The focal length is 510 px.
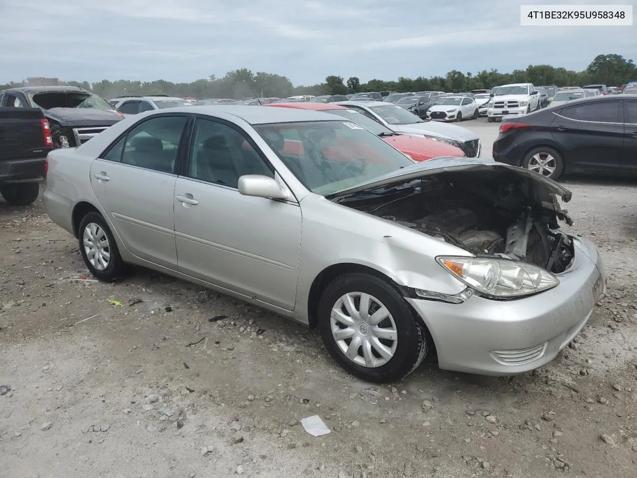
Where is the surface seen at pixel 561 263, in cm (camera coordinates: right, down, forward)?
(161, 16, 342)

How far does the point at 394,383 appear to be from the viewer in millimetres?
3080

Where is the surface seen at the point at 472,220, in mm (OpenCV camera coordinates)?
(1102, -133, 3682)

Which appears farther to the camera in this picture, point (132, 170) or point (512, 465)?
point (132, 170)

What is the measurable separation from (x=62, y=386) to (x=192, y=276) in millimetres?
1169

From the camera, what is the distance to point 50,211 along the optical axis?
5.06m

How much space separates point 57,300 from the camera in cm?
444

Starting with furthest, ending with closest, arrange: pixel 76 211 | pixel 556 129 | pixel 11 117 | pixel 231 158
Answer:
1. pixel 556 129
2. pixel 11 117
3. pixel 76 211
4. pixel 231 158

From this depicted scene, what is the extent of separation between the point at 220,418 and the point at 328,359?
0.85m

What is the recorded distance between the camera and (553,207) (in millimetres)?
3664

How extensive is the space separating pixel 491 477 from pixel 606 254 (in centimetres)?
368

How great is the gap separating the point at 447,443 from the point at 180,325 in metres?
2.19

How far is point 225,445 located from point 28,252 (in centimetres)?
433

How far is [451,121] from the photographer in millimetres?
26109

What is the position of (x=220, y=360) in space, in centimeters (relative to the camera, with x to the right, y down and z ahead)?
(-65, 80, 342)

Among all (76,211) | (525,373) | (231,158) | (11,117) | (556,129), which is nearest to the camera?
(525,373)

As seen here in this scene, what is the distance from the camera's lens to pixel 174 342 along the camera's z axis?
3664 mm

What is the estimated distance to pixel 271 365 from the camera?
3.34 m

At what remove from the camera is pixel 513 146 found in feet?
29.4

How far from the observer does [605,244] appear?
5539 millimetres

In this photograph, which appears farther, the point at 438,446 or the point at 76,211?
the point at 76,211

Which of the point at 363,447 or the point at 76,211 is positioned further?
the point at 76,211

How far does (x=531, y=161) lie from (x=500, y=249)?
614 centimetres
